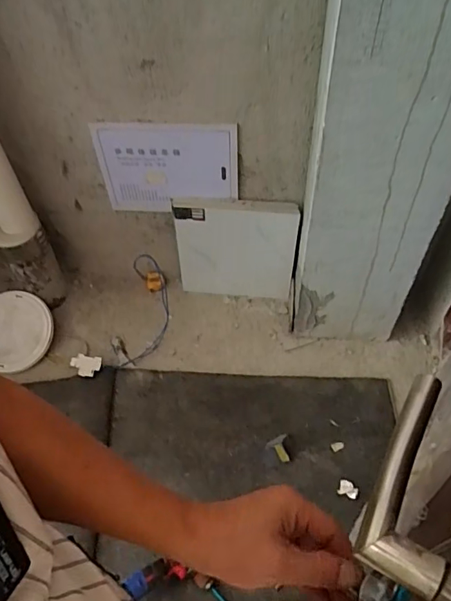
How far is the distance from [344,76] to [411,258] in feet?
1.868

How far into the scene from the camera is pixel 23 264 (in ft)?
4.865

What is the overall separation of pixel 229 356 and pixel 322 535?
3.977 ft

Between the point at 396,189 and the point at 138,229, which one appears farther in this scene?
the point at 138,229

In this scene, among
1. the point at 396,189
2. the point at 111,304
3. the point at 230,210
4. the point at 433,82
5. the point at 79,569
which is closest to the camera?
the point at 79,569

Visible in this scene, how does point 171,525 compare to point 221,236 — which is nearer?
point 171,525

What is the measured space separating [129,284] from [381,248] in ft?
3.109

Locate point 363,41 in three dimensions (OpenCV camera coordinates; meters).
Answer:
(0.263, -0.496, 0.889)

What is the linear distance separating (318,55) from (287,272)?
68.1cm

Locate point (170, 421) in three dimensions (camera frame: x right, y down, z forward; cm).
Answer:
(-17.3, 38.2, 146.4)

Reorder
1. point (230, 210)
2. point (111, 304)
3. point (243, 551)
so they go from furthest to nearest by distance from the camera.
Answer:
point (111, 304)
point (230, 210)
point (243, 551)

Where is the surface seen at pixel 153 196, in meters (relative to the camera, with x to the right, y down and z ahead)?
(-0.230, -0.334, 1.490)

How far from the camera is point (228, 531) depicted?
354 millimetres

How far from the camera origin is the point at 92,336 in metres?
1.639

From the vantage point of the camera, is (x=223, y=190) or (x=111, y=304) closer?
(x=223, y=190)

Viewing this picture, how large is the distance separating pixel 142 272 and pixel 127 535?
1.397 metres

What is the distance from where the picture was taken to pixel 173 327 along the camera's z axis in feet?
5.308

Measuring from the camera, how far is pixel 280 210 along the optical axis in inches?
57.46

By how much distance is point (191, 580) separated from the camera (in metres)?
1.178

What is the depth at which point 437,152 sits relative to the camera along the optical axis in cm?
104.2

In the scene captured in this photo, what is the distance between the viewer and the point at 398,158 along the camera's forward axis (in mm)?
1057

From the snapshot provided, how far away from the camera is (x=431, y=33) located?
0.863 meters

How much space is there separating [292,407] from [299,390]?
6.4 cm
